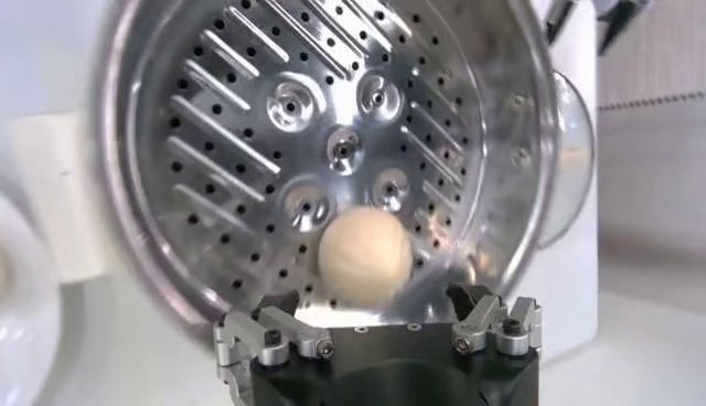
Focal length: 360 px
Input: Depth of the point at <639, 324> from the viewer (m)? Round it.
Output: Roughly 0.68 m
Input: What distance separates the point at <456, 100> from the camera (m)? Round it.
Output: Roughly 0.32 m
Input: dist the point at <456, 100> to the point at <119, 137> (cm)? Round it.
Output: Roughly 26 cm
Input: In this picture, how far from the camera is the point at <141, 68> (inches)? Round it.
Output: Roughly 8 in
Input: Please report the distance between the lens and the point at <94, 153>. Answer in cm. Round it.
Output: Roughly 17 cm
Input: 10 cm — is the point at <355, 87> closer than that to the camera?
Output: No
